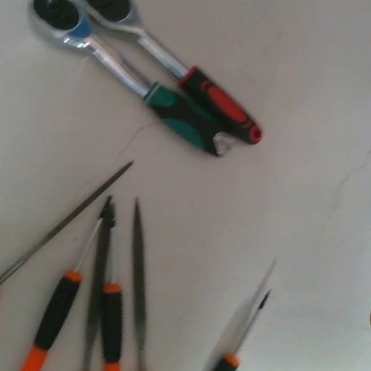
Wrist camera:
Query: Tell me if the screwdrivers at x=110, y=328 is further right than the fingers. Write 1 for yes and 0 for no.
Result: 0
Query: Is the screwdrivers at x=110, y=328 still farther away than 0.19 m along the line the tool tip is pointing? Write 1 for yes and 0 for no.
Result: 0
